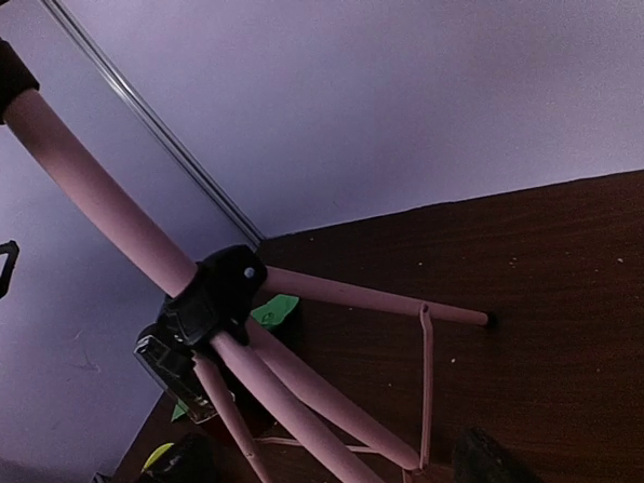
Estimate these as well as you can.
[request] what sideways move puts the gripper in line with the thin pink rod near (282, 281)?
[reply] Left: 25 millimeters.
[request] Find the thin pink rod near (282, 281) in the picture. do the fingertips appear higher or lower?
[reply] Lower.
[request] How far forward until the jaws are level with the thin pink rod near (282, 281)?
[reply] 109 millimeters.
